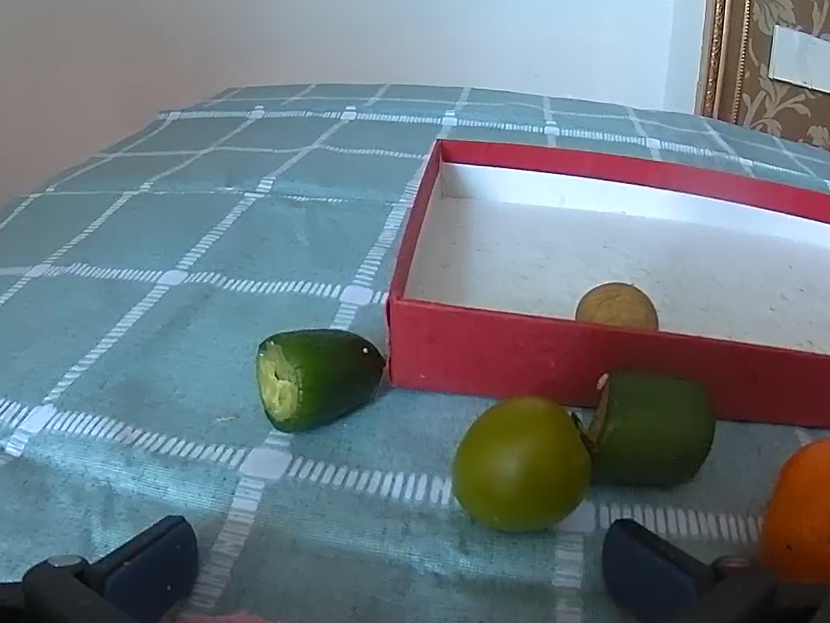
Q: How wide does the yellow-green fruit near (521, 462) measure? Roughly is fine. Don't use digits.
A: three centimetres
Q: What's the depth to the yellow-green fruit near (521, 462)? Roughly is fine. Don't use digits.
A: fourteen centimetres
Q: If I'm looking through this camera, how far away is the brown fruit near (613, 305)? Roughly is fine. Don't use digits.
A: twenty centimetres
